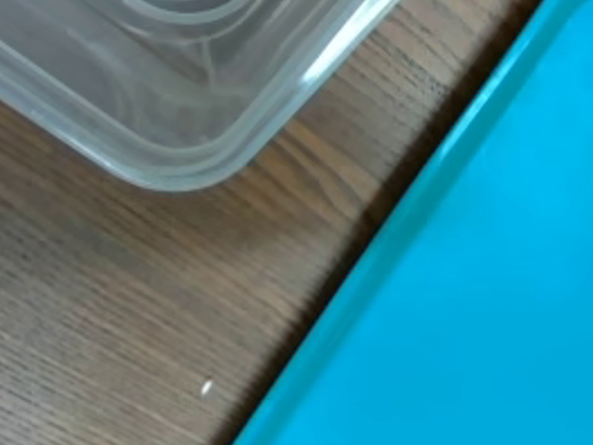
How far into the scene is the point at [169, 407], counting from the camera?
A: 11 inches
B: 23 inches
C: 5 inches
A
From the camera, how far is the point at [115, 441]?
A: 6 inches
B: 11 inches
B
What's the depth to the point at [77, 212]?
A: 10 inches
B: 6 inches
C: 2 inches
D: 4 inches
A
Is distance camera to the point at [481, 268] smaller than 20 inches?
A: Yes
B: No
A
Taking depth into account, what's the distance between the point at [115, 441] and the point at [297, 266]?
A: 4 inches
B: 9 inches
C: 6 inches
A
